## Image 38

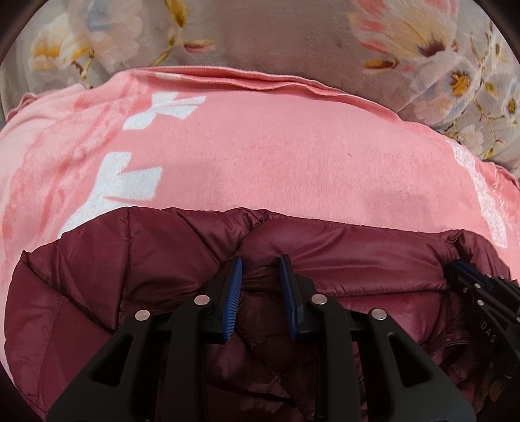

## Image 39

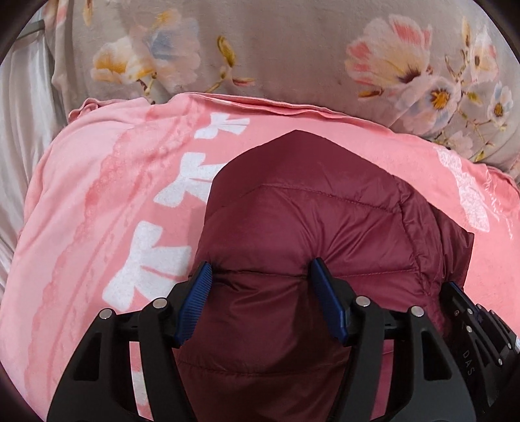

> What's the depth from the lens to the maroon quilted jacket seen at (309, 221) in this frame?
12.0 cm
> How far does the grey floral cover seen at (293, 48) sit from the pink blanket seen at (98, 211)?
42.2 cm
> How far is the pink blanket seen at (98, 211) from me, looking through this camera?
23.7 cm
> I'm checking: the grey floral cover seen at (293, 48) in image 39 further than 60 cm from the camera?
No
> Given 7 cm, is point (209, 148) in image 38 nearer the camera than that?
No
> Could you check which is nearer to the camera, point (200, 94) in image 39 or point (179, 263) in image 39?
Point (179, 263) in image 39
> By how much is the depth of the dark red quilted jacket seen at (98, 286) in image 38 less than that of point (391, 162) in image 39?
21.3 cm
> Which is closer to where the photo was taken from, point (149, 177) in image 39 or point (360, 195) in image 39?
Point (360, 195) in image 39
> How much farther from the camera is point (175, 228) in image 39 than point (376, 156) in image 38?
4.1 cm
